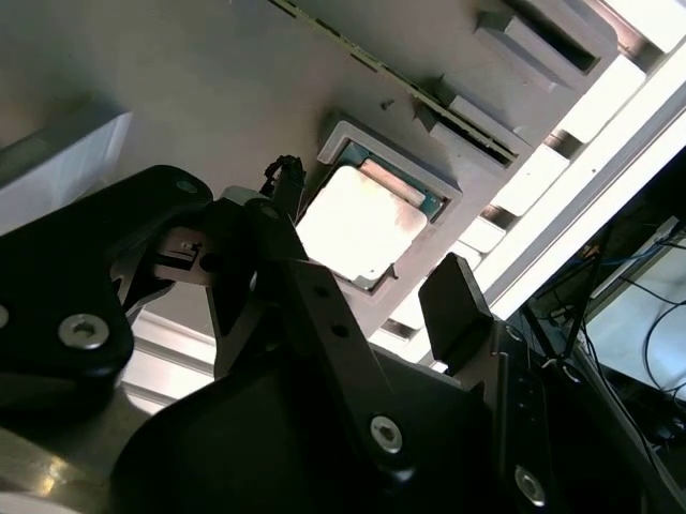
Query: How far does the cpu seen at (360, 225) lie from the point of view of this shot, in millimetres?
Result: 169 mm
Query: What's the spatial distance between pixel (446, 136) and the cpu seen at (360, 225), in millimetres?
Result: 48 mm
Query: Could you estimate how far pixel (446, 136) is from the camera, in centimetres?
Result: 14.1 cm
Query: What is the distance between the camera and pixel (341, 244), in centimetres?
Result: 17.4 cm
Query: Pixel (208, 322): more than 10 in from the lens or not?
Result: no
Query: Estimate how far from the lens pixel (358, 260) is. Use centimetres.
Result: 17.9 cm
